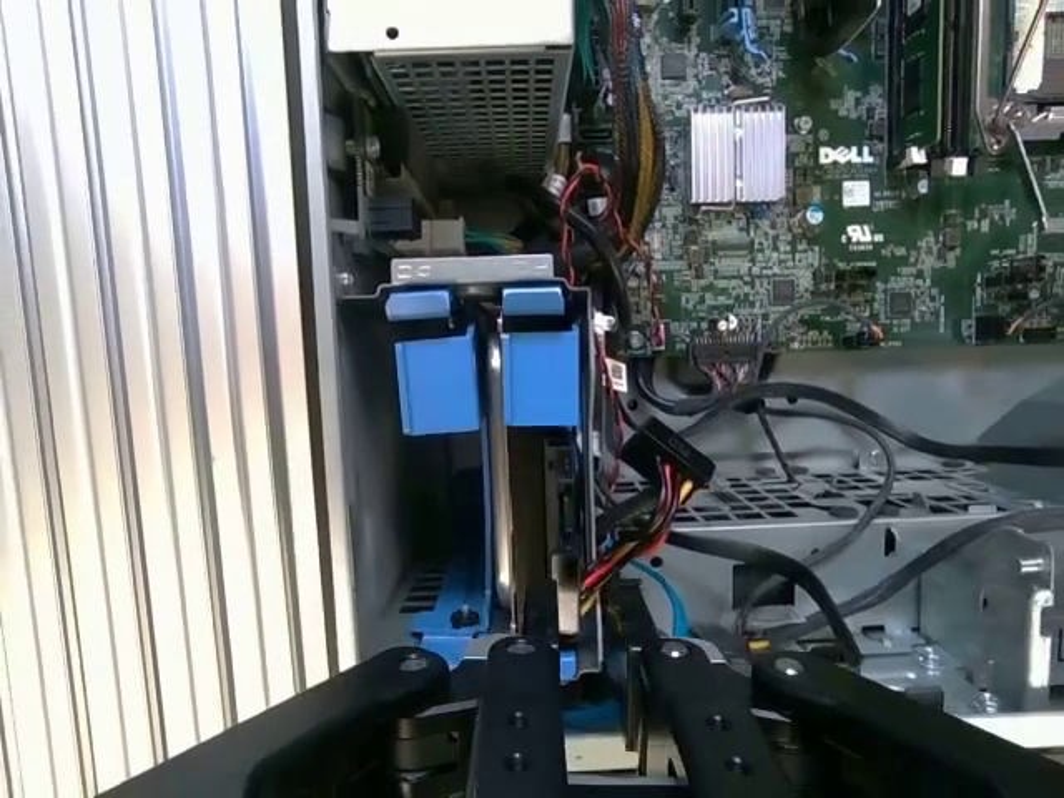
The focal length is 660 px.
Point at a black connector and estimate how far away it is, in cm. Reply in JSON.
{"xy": [655, 441], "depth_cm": 18.1}
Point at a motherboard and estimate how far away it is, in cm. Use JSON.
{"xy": [940, 253], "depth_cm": 31.9}
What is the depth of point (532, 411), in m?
0.184
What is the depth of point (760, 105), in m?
0.304
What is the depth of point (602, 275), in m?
0.273
